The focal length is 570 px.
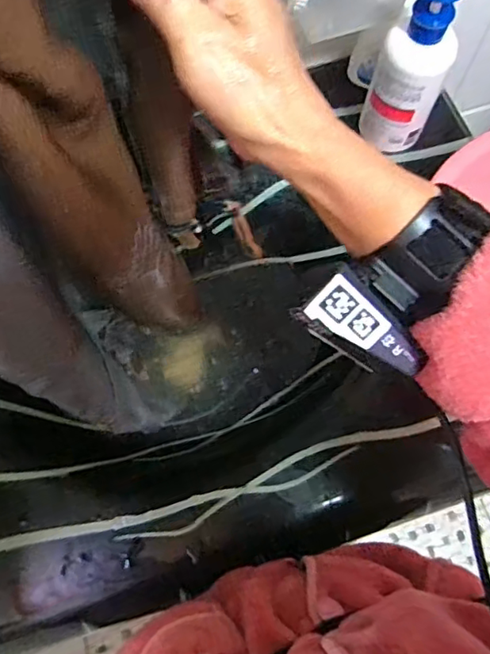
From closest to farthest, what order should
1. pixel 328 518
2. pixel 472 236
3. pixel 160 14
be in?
1. pixel 160 14
2. pixel 472 236
3. pixel 328 518

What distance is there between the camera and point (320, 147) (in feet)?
0.831

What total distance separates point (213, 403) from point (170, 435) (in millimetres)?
59

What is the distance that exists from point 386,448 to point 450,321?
1.031 feet

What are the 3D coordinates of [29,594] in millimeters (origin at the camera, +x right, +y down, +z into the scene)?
(-193, 236, 522)

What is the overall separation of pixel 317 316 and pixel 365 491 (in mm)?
320

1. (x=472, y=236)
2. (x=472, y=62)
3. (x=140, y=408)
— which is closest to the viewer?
(x=472, y=236)

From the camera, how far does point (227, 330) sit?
66.6 centimetres

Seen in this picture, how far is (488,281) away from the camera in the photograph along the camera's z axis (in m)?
0.250

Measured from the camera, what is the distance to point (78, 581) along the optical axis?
52.5 cm

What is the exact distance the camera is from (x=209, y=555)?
21.09 inches

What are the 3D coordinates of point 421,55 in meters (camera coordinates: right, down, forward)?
(0.169, -0.261, 0.537)

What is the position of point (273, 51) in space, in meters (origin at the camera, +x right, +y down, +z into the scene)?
(0.012, -0.116, 0.233)

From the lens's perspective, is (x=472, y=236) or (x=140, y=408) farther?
(x=140, y=408)

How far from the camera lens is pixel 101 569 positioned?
1.732 feet

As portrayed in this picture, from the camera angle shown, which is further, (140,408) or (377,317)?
(140,408)

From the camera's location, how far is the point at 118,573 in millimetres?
530

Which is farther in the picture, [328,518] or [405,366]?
[328,518]

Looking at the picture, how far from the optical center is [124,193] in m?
0.325

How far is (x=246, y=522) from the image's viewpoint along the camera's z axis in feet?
1.781

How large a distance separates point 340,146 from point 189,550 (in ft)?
1.335

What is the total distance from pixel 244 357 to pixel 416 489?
0.223m
